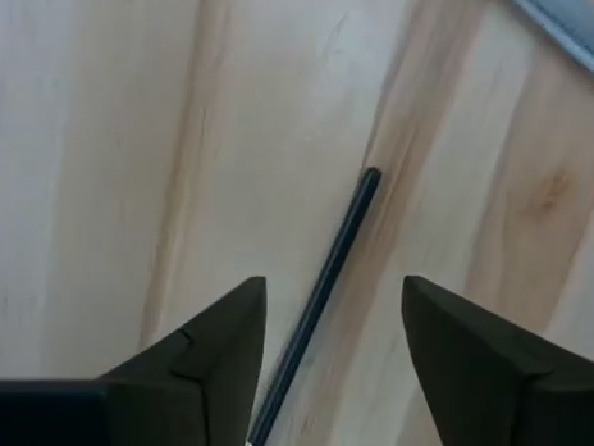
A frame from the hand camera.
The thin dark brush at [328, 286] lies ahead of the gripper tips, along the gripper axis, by 2cm.
